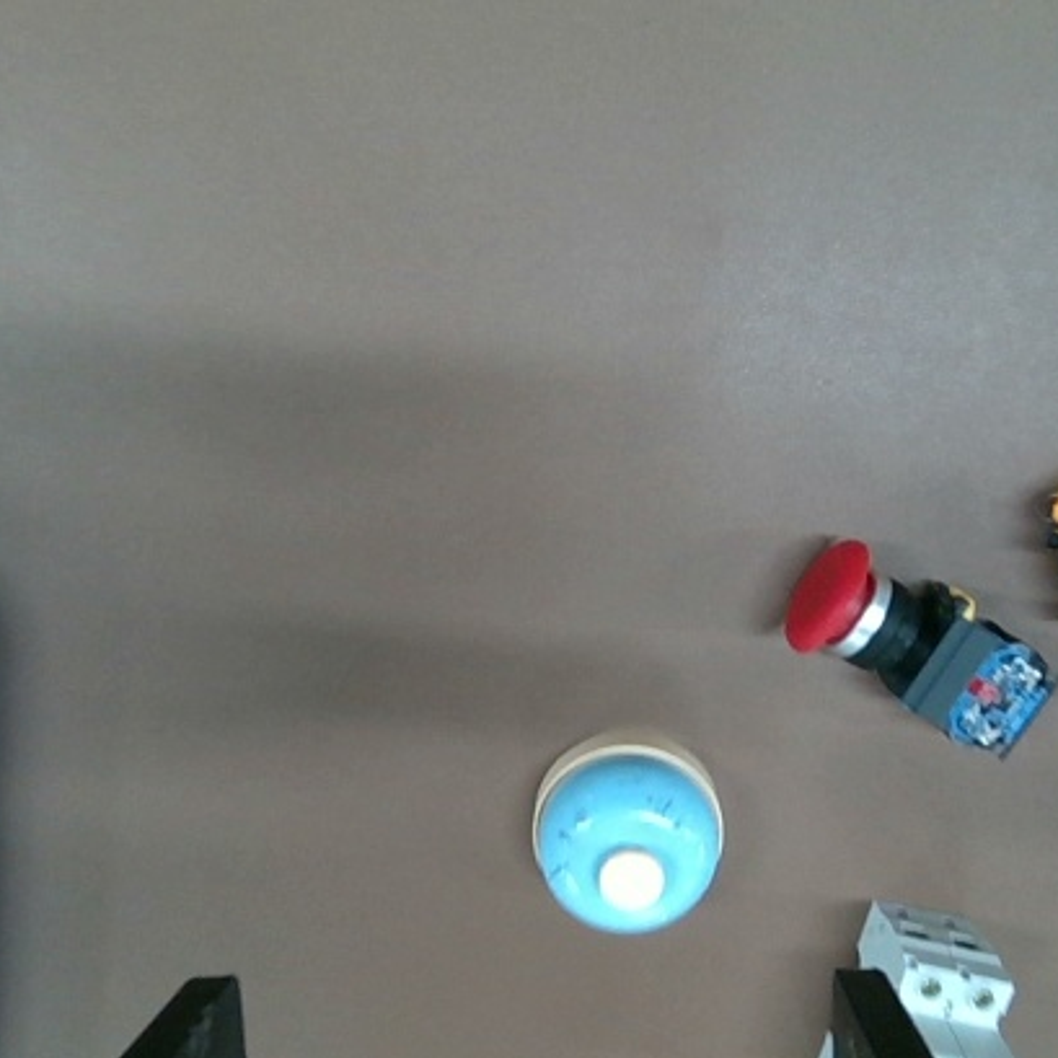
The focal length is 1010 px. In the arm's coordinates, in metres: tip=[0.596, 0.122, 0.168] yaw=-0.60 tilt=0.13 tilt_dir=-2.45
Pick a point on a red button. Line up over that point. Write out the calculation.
Red button: at (831, 601)
Where the gripper would land: (584, 677)
Error right in the picture ≈ 0.074 m
Error up in the picture ≈ 0.033 m
Picture right, in the arm's axes = (cos(yaw), sin(yaw)) = (cos(-0.60), sin(-0.60)) = (0.825, -0.565)
Picture up, in the arm's axes = (-sin(yaw), cos(yaw)) = (0.565, 0.825)
Move = error right × picture right + error up × picture up = 0.074 × (0.825, -0.565) + 0.033 × (0.565, 0.825) = (0.080, -0.015) m
Goal = tip + move = (0.596, 0.122) + (0.080, -0.015) = (0.676, 0.107) m
Length of the move = √(0.080² + (-0.015)²) = 0.081 m
Lined up before the move (within 0.02 m)? 0.081 ≥ 0.02, so no
